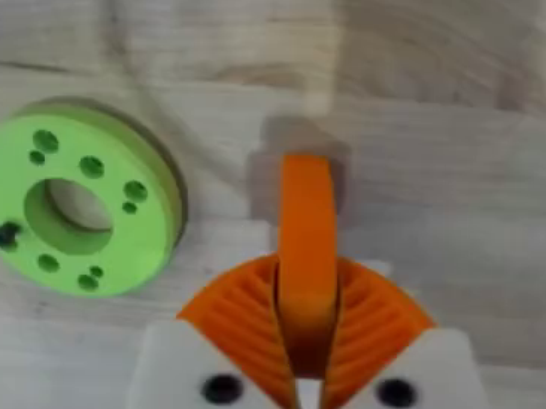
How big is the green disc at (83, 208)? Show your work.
Real size ≈ 8.6 cm
Edges: (0, 125), (152, 277)
Size in pixels = sqrt((152 - 0)^2 + (277 - 125)^2) = 215 px
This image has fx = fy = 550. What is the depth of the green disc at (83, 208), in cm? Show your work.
Distance = focal length * real size / size in pixels = 550 * 8.6 / 215 = 22.0 cm
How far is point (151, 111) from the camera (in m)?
0.226
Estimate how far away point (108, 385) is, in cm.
32.0
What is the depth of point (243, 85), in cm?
21.7
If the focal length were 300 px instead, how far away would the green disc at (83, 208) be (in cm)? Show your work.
Distance = focal length * real size / size in pixels = 300 * 8.6 / 215 = 12.0 cm
